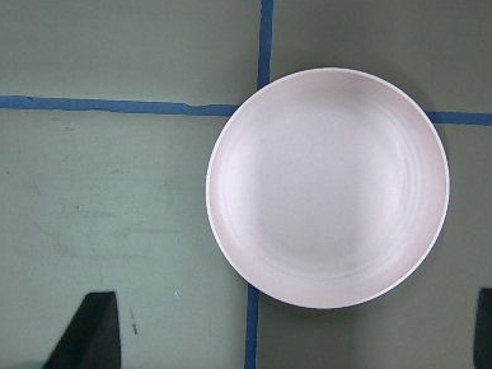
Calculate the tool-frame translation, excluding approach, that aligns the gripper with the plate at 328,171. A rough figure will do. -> right 4 cm, down 4 cm
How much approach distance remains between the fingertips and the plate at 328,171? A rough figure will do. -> 34 cm
